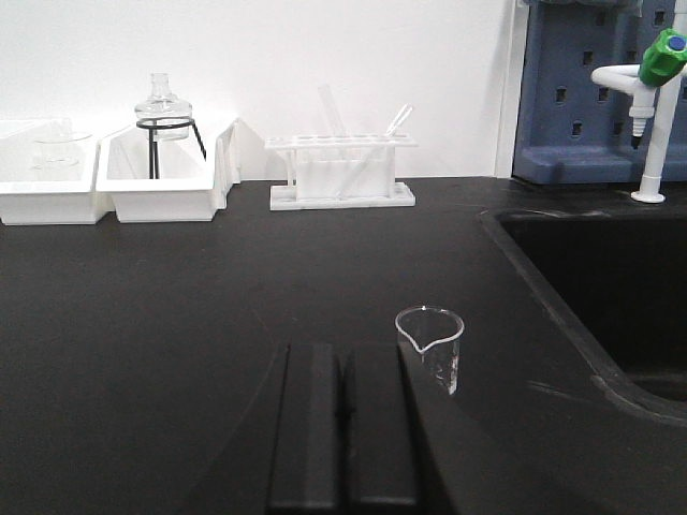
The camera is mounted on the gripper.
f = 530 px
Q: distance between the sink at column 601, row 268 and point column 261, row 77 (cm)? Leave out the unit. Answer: 59.6
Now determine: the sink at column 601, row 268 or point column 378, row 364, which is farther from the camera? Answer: sink at column 601, row 268
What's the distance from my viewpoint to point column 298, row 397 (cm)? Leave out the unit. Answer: 9.6
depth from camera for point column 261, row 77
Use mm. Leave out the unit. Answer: 866
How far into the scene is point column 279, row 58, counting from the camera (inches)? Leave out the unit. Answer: 33.6
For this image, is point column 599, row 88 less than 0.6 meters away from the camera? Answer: no
